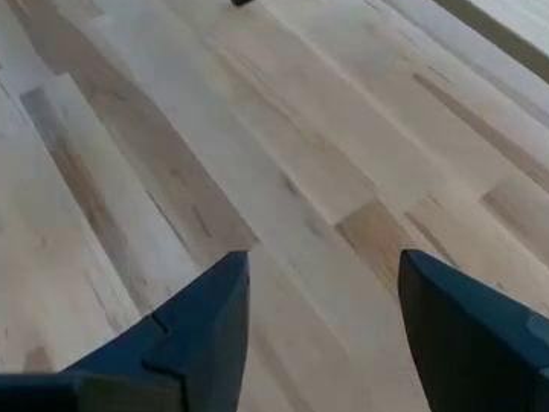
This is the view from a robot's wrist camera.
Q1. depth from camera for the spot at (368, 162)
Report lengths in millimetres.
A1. 355 millimeters

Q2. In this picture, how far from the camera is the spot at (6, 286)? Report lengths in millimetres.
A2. 325 millimeters

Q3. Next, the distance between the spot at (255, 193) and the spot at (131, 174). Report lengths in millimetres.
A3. 92 millimeters

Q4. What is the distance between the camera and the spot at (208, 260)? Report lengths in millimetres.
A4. 326 millimeters

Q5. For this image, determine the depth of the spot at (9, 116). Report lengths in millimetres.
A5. 397 millimeters

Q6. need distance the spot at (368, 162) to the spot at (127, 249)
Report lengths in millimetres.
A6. 178 millimeters

